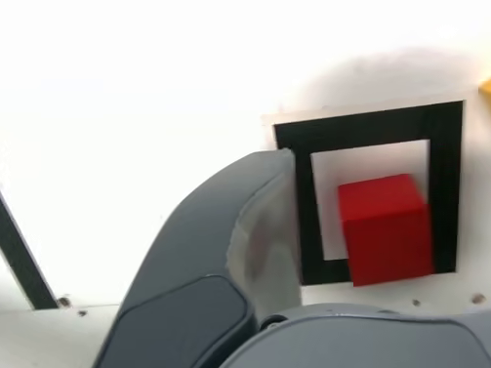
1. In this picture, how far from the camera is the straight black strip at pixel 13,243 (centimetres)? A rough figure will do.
Roughly 24 centimetres
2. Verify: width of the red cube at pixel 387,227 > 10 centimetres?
No
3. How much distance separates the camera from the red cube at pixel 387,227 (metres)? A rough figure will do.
Roughly 0.18 metres
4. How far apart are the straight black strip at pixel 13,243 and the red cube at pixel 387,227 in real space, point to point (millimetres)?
Roughly 232 millimetres
